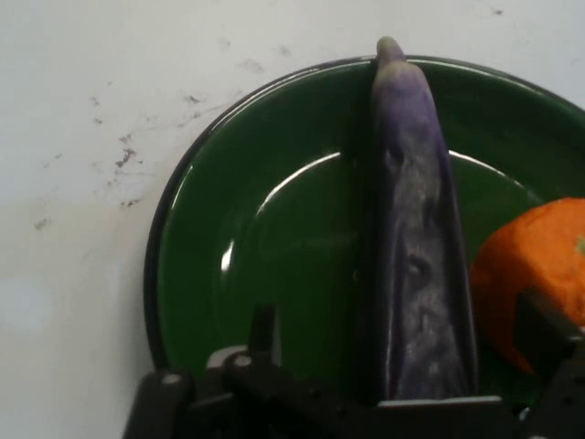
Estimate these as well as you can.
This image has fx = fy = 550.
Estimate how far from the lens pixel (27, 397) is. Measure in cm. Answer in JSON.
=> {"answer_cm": 20}
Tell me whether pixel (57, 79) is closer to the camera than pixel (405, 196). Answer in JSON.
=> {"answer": false}
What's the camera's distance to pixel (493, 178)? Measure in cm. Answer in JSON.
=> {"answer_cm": 27}
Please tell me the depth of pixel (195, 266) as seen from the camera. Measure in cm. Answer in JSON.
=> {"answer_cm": 22}
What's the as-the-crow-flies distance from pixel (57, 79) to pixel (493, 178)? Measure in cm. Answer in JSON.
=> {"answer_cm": 23}
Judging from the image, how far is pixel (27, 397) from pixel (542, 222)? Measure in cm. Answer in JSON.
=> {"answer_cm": 20}
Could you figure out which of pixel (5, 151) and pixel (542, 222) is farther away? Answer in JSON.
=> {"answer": "pixel (5, 151)"}
